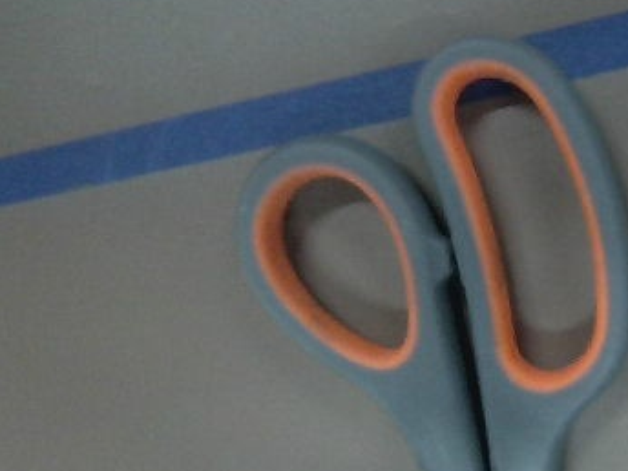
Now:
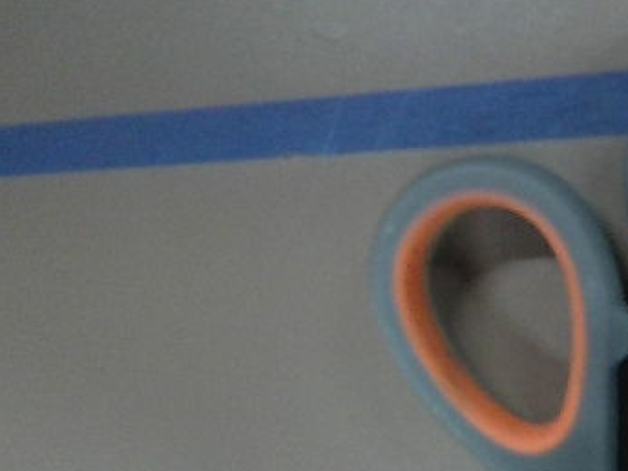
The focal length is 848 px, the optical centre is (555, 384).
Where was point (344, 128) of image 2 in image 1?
[178, 139]
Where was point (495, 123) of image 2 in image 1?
[301, 113]
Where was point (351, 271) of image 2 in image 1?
[208, 257]
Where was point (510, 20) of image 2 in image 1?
[295, 28]
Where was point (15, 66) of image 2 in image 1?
out of view
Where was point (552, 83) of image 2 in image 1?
[339, 72]
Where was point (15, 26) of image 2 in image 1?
out of view
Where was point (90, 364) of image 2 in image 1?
[0, 383]
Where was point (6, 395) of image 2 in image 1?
out of view
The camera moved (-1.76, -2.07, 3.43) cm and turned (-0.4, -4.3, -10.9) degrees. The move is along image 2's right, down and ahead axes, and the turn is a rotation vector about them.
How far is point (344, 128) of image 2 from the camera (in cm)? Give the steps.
Same point in image 1: (178, 139)
Lens distortion: small
Corrected for the turn = (178, 139) rotated by (0.4, 4.3, 10.9) degrees = (302, 80)
Parallax in y = 80 − 128 = -48 px
Pixels from centre = 80 − 384 = -304 px
Depth = (focal length × move down − pixels from centre × move ahead) / parallax = (848 × (-2.07) − (-304) × 3.43) / (-48) = (-1755.36 − (-1042.72)) / (-48) = -712.64 / (-48) = 14.8 cm
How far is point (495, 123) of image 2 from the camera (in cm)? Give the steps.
Same point in image 1: (301, 113)
Lens distortion: small
Corrected for the turn = (301, 113) rotated by (0.4, 4.3, 10.9) degrees = (423, 75)
Parallax in x = 423 − 495 = -72 px
Pixels from centre = 423 − 555 = -132 px
Depth = (focal length × move right − pixels from centre × move ahead) / parallax = (848 × (-1.76) − (-132) × 3.43) / (-72) = (-1492.48 − (-452.76)) / (-72) = -1039.72 / (-72) = 14.4 cm
